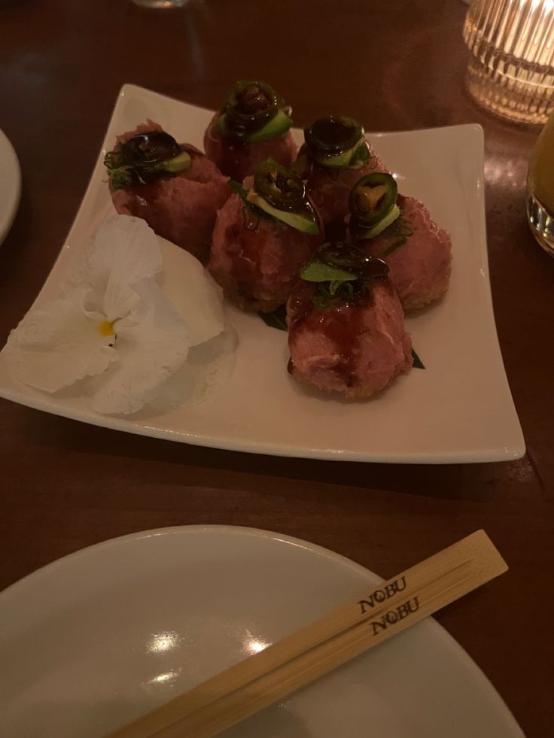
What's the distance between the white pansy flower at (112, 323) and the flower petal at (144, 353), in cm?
About 1.6 cm
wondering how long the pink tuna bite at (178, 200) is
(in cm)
About 4.7 cm
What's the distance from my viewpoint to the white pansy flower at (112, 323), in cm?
About 27.7 cm
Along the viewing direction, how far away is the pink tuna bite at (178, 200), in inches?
About 12.1 in
